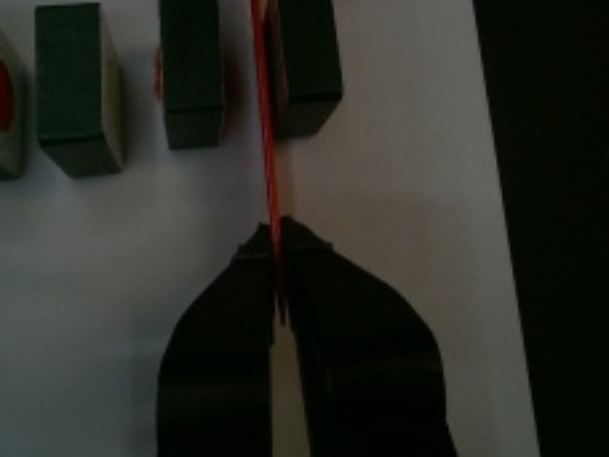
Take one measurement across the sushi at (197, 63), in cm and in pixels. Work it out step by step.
Real size ≈ 1.9 cm
Opposite edges: (161, 65), (222, 63)
Size in pixels = √((222 - 161)² + (65 - 63)²) = 61 px
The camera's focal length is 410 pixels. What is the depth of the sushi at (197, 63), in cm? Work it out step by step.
Distance from the camera = focal length · real size / size in pixels = 410 · 1.9 / 61 = 12.8 cm
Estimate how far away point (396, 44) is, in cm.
17.8
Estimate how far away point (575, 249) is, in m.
0.173
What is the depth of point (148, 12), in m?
0.166
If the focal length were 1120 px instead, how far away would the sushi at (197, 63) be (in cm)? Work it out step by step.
Distance from the camera = focal length · real size / size in pixels = 1120 · 1.9 / 61 = 34.9 cm
